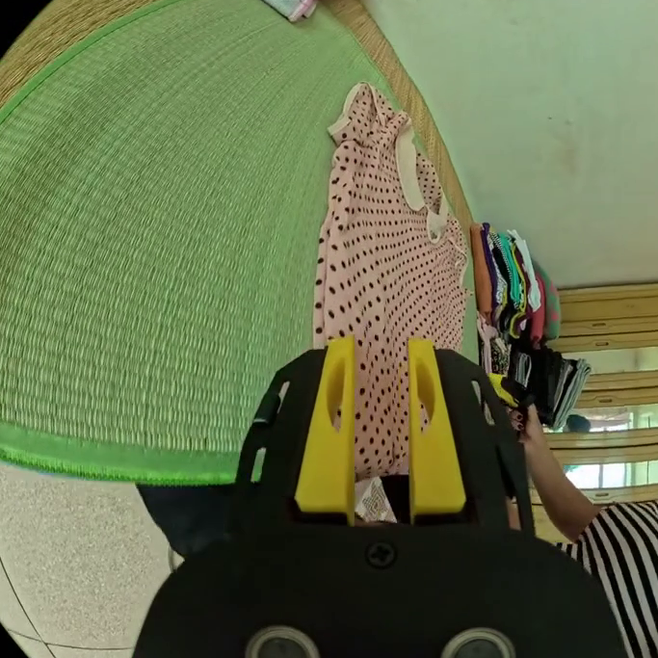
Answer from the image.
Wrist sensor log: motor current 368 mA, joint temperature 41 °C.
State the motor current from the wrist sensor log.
The motor current is 368 mA.
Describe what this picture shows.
A black gripper with yellow jaws is over a pink polka dot garment on a green woven mat, with stacks of folded clothes and a person in a striped top to the right.
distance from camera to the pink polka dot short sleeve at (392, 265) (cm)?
57.4
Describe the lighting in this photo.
Indoor daylight, fairly bright
